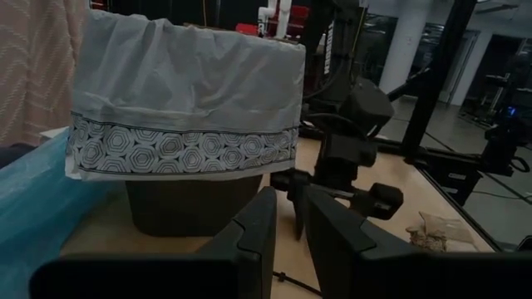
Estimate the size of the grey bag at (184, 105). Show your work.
True size ≈ 19.8 cm
Endpoints: (72, 93), (299, 118)
Size in pixels = √((299 − 72)² + (118 − 93)²) = 228 px
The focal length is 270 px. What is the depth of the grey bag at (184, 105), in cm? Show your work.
Depth = focal length × true size ÷ size in pixels = 270 × 19.8 ÷ 228 = 23.4 cm
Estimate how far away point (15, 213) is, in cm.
22.3
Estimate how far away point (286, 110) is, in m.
0.266
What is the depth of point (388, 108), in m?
0.352
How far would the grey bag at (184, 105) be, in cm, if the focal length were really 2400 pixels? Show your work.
Depth = focal length × true size ÷ size in pixels = 2400 × 19.8 ÷ 228 = 208.4 cm
